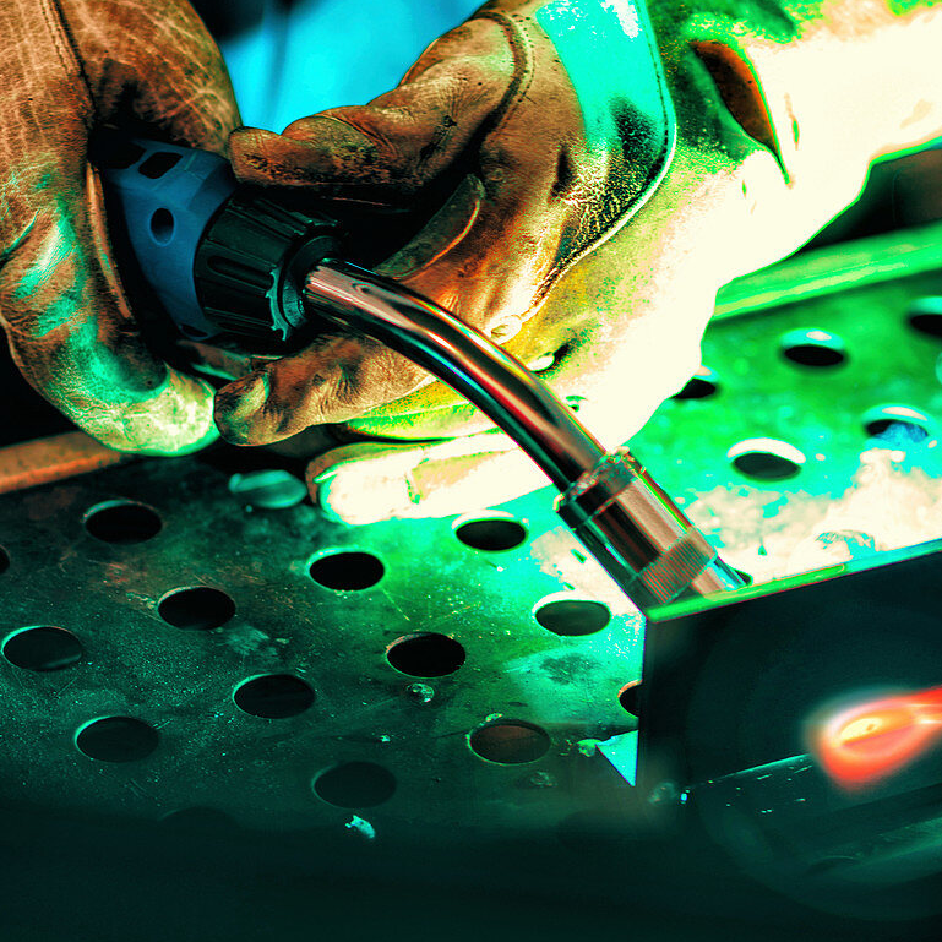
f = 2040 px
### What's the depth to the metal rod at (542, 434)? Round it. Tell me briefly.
Depth: 56cm.

